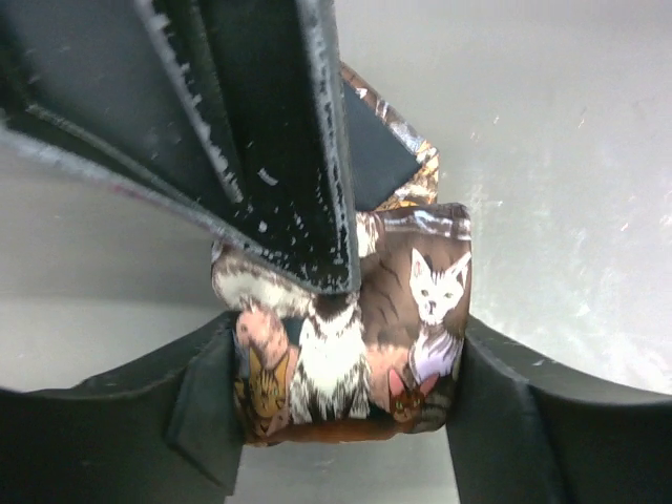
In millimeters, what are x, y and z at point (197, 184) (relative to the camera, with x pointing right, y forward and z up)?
(-29, 83, 14)

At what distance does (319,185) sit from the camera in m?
0.085

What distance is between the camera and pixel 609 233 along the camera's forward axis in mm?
164

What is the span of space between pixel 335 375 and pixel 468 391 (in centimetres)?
3.3

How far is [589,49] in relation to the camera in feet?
0.570

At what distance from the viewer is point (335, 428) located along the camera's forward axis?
10.3 cm

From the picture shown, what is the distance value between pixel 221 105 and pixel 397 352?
0.068 m

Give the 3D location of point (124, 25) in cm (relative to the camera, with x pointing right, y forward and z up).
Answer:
(-3.5, 6.6, 3.7)

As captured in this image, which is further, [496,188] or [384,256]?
[496,188]

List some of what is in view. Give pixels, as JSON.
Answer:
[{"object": "tie", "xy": [420, 305]}]

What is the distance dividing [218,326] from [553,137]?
0.491ft

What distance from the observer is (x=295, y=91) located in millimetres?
72

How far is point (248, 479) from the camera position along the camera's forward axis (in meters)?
0.146

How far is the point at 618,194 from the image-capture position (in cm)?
16.6

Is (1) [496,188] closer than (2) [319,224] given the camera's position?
No

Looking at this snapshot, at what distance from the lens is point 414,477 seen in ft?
0.488

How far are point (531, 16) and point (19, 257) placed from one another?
0.751ft

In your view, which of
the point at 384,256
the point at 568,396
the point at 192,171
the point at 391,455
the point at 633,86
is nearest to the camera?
the point at 568,396
